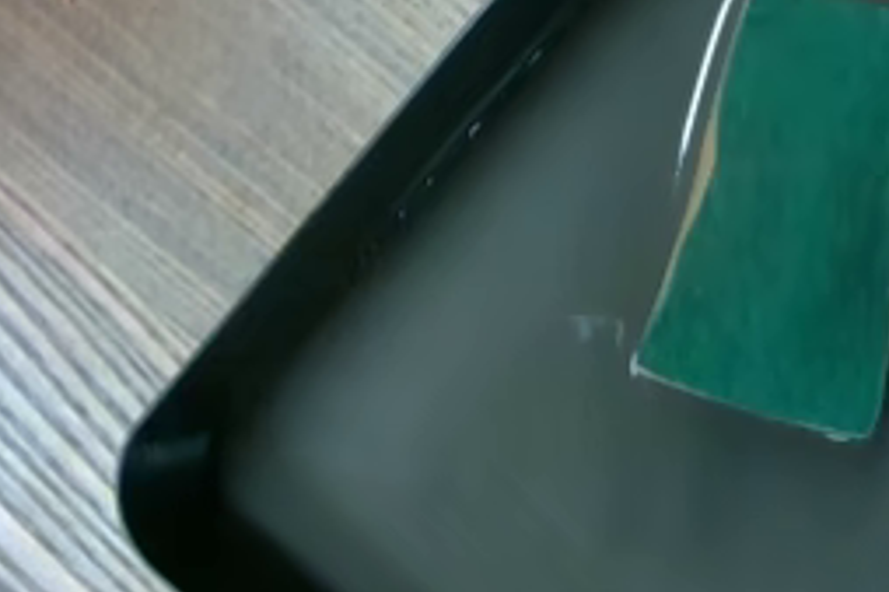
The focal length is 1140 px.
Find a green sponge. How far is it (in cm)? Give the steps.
Pixel: (810, 197)
Endpoints: (736, 407), (870, 5)
Apparent span = √((870 - 736)² + (407 - 5)²) = 424 px
Real span ≈ 9.0 cm
Depth = focal length × real span / apparent span = 1140 × 9.0 / 424 = 24.2 cm
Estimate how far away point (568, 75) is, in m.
0.27
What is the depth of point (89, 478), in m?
0.30
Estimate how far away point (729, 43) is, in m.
0.27
